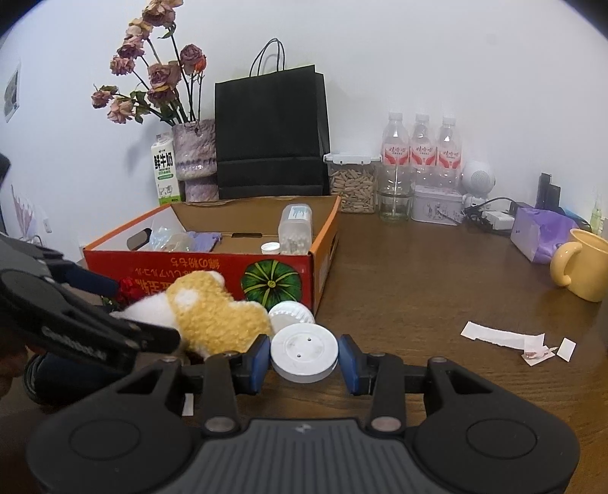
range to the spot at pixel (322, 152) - 558 millimeters
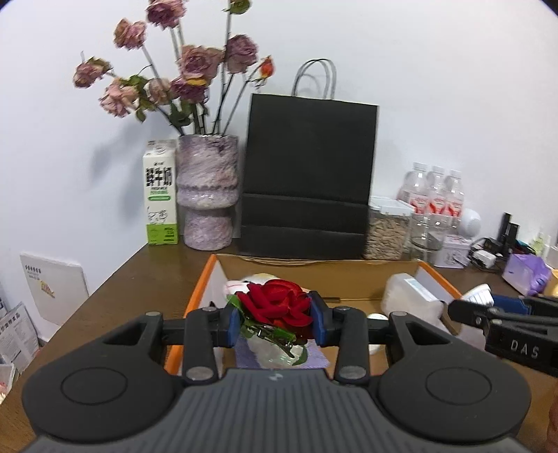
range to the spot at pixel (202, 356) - 67 millimeters
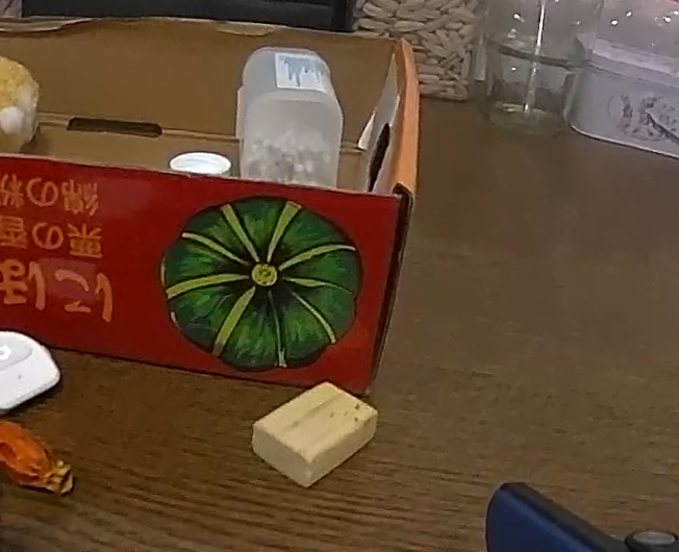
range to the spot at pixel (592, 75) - 536 millimeters
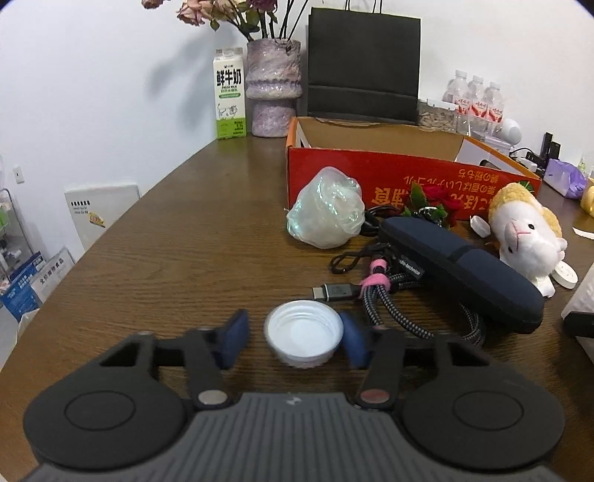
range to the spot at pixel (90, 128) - 714 millimeters
